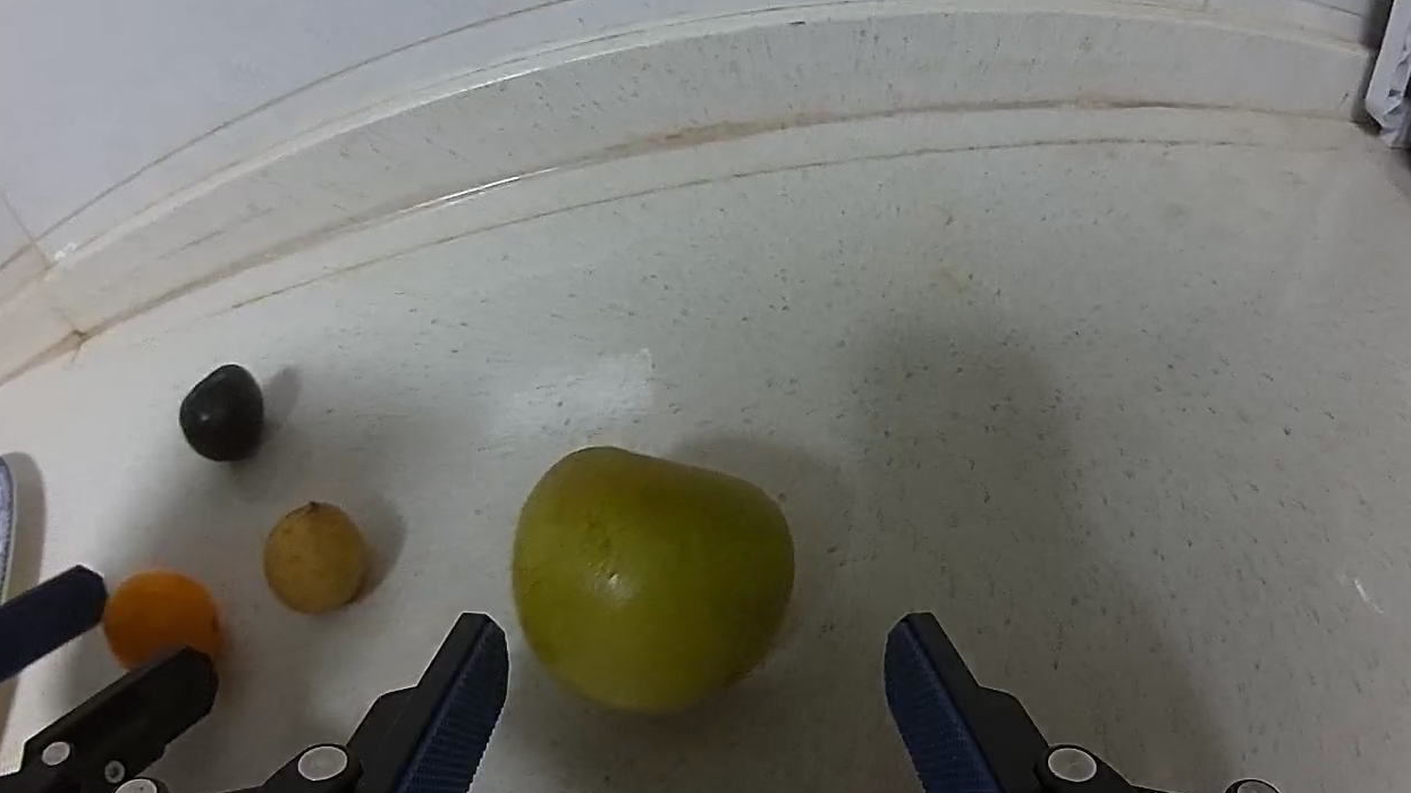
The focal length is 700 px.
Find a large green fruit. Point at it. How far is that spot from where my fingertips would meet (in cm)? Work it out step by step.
Where the fingertips would meet: pixel (700, 628), depth ≈ 12.9 cm
Large green fruit: pixel (651, 580), depth ≈ 10.0 cm
Forward = object depth - fingertip depth = 10.0 - 12.9 = -2.9 cm
Right of the fingertips ≈ -0.7 cm
Down from the fingertips ≈ -1.6 cm
Distance = sqrt(forward^2 + right^2 + down^2) = sqrt((-2.9)^2 + (-0.7)^2 + (-1.6)^2) = 3.4 cm
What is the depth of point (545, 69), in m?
0.218
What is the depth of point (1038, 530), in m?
0.140
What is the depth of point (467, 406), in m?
0.188
